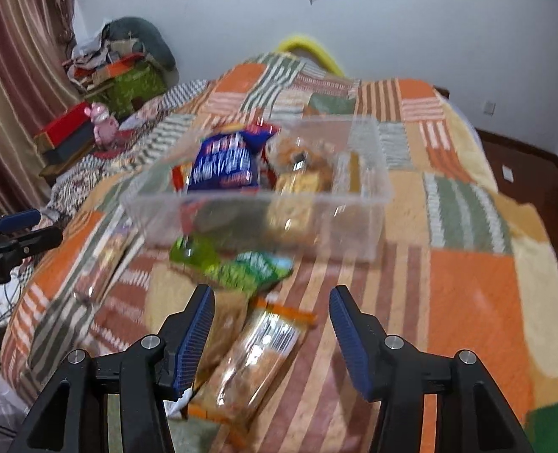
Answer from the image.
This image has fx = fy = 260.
- From the camera, how far is the blue cracker bag at column 222, row 163? Use a full sentence.
- The blue cracker bag at column 222, row 163 has a depth from the camera of 8.4 inches.
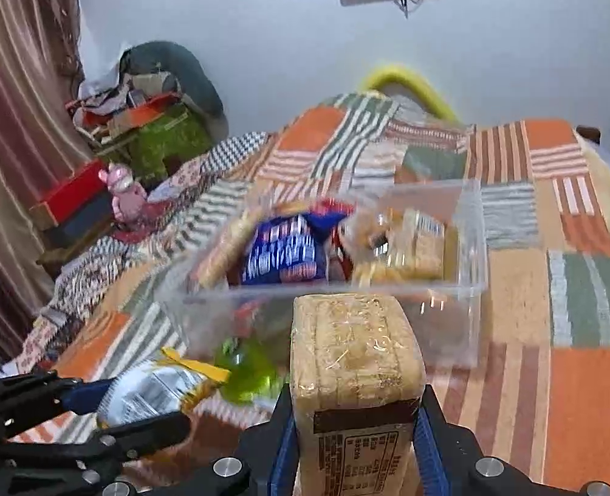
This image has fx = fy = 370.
- From the camera, how far is the tan wrapped biscuit block at column 356, row 365? Use a full sentence.
- The tan wrapped biscuit block at column 356, row 365 has a depth from the camera of 3.6 inches.
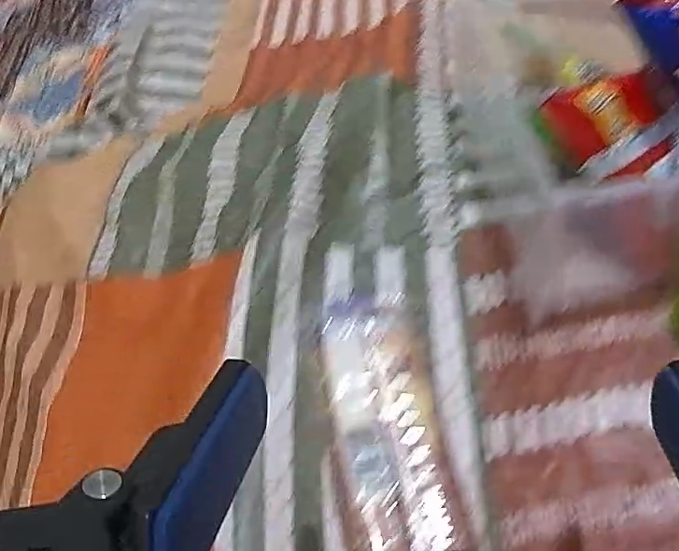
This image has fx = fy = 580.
- From the camera, how far is the red pack at column 601, row 105? Use a full sentence.
- The red pack at column 601, row 105 has a depth from the camera of 8.6 inches.
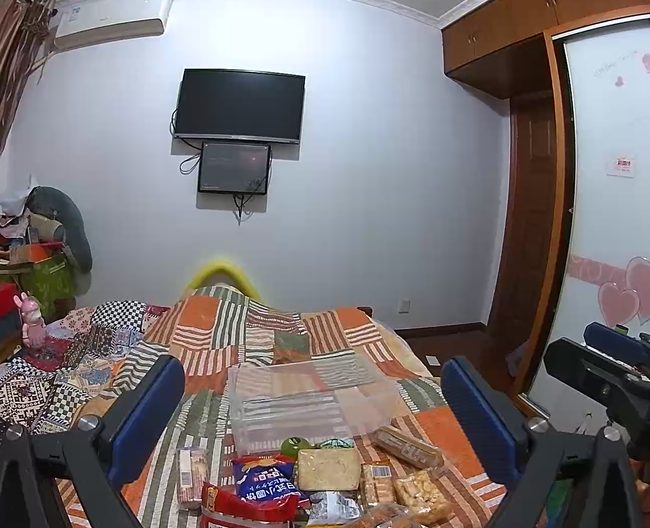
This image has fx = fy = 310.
- From the camera, how far is the surface at column 458, row 501? Use a full sentence.
- The surface at column 458, row 501 has a depth from the camera of 10.4 inches.
